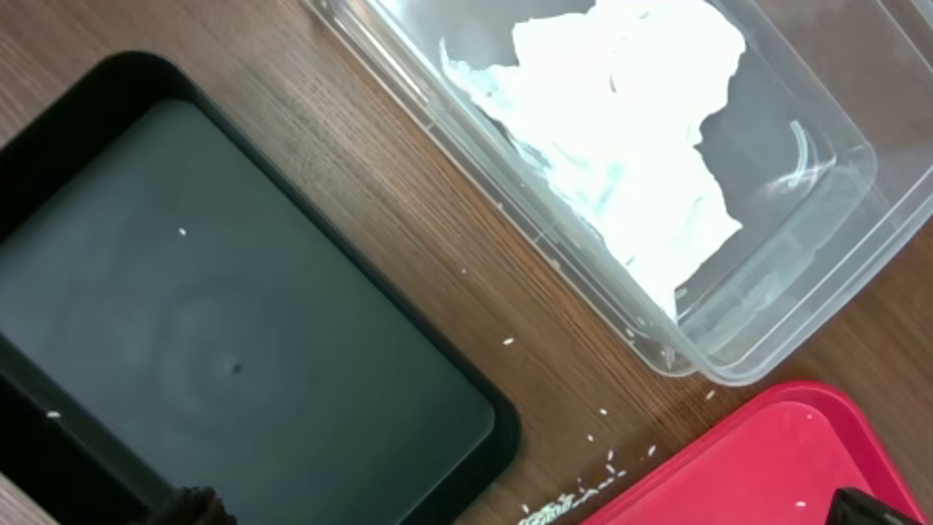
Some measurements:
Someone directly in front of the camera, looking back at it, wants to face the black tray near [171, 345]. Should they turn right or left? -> right
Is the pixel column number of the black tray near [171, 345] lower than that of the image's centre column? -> yes
